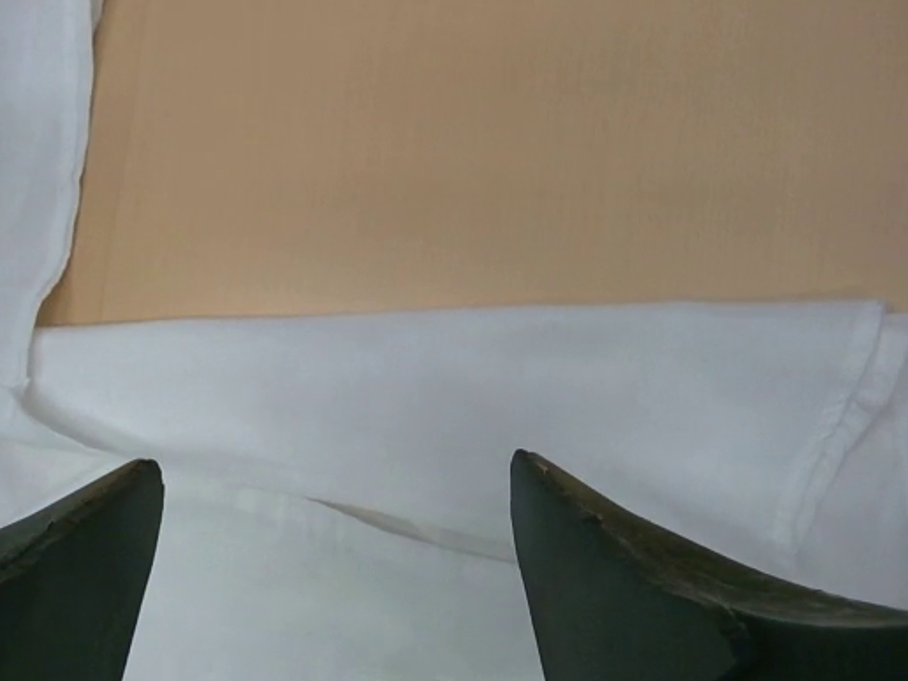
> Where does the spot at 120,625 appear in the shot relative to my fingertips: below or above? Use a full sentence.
In the shot, the spot at 120,625 is below the fingertips.
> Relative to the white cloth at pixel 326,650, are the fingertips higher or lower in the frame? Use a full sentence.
The fingertips are higher in the frame.
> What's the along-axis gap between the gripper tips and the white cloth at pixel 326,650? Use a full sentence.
Counting only the direction the gripper points, the white cloth at pixel 326,650 is ahead of the jaw tips by 0.02 m.
